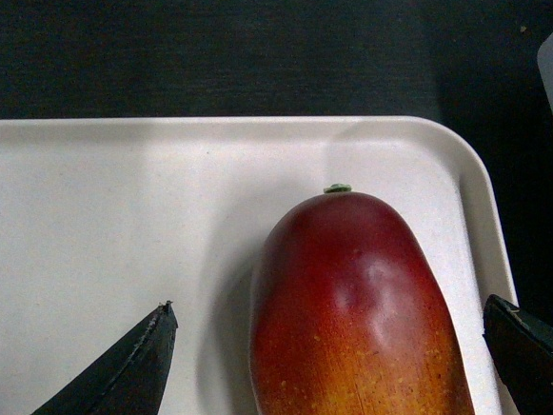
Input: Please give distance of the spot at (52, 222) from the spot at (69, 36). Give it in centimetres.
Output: 9.5 centimetres
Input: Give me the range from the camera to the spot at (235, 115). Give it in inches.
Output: 7.0 inches
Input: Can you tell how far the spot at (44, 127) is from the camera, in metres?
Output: 0.163 metres
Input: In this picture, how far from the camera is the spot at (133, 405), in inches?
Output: 3.1 inches
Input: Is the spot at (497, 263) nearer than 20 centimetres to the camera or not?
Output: yep
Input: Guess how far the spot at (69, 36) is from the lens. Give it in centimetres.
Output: 19.0 centimetres
